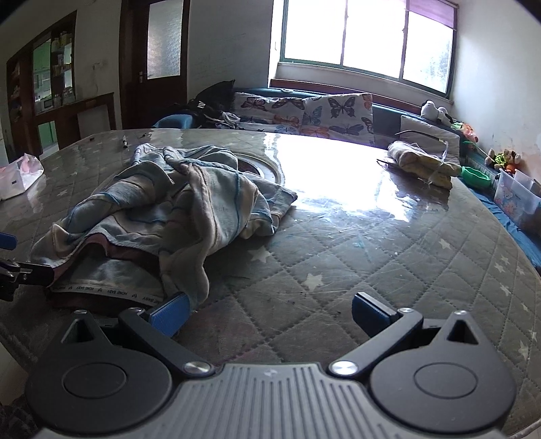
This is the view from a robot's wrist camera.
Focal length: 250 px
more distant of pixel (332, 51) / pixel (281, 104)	pixel (332, 51)
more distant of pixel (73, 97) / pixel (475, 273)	pixel (73, 97)
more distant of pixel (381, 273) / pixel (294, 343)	pixel (381, 273)
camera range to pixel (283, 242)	26.5 cm
